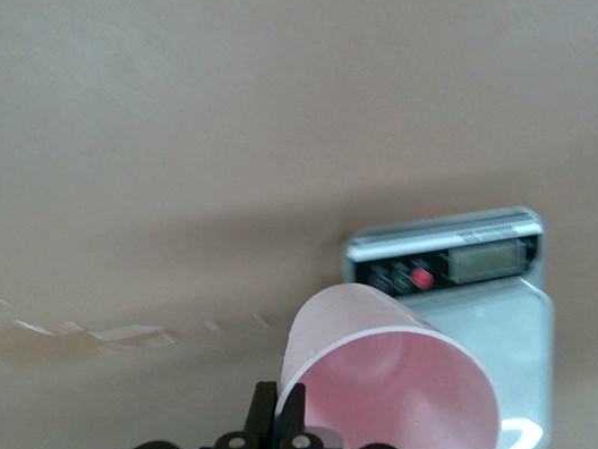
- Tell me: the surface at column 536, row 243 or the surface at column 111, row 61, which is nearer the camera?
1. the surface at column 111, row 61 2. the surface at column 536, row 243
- 1.
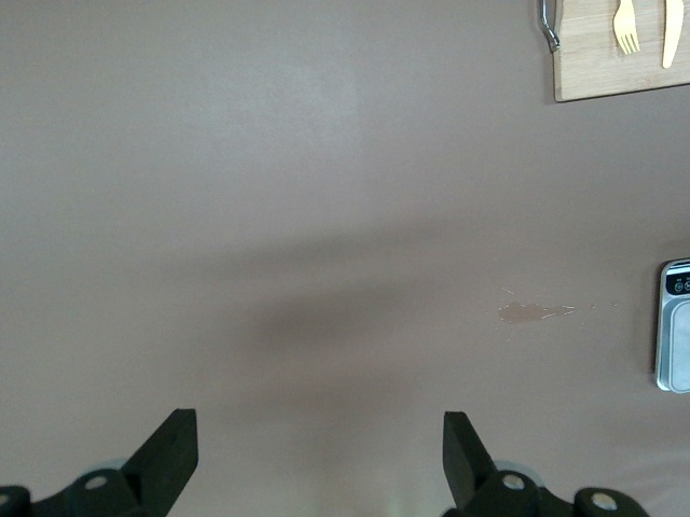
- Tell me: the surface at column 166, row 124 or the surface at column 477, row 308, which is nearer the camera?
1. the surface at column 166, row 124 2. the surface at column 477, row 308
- 1.
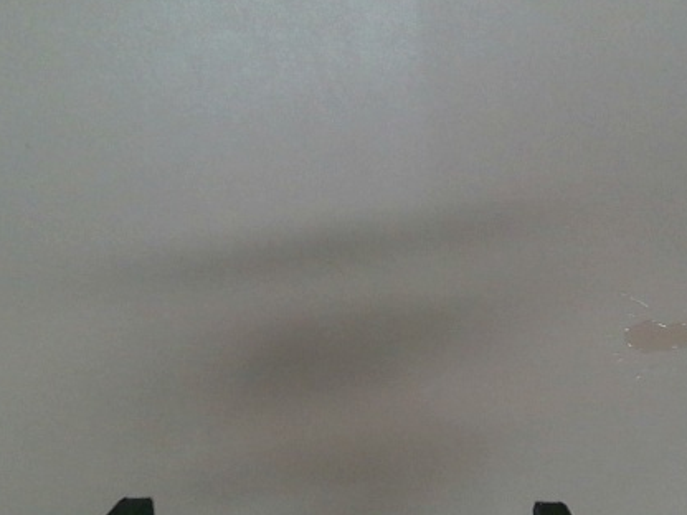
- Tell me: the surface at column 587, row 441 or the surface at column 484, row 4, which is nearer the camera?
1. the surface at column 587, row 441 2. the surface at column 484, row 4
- 2.
